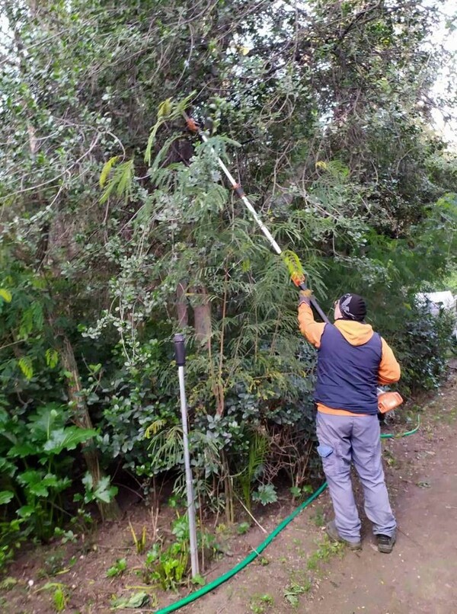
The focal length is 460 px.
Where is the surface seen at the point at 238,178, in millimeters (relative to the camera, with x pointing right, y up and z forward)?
(97, 1213, 4359)

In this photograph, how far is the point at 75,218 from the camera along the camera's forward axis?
13.5 feet

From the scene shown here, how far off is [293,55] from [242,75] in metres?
0.61

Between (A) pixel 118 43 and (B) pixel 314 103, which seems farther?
(B) pixel 314 103

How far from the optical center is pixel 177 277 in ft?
11.5

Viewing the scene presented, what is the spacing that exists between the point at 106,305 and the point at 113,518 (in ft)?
6.20

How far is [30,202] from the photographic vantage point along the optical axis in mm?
4027

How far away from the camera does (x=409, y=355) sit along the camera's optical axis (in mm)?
7402

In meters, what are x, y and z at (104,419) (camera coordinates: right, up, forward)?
(-1.11, -1.00, 4.12)

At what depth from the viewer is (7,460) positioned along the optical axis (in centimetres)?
364

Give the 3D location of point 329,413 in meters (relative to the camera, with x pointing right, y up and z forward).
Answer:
(0.78, -0.82, 3.57)

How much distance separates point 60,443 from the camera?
3564 millimetres

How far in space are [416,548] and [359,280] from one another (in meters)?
2.68

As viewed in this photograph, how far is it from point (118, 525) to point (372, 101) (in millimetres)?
5000

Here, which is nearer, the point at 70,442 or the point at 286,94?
the point at 70,442

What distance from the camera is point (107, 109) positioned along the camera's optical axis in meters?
4.28

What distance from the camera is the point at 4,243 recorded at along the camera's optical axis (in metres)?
3.76

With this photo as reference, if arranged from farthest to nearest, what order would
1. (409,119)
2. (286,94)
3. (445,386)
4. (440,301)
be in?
(440,301), (445,386), (409,119), (286,94)

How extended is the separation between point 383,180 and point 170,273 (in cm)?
382

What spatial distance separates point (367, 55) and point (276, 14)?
1.10 m

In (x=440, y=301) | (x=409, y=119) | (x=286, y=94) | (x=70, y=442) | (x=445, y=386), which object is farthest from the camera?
(x=440, y=301)

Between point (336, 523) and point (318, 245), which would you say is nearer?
point (336, 523)

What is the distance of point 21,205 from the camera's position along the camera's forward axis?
3965 millimetres
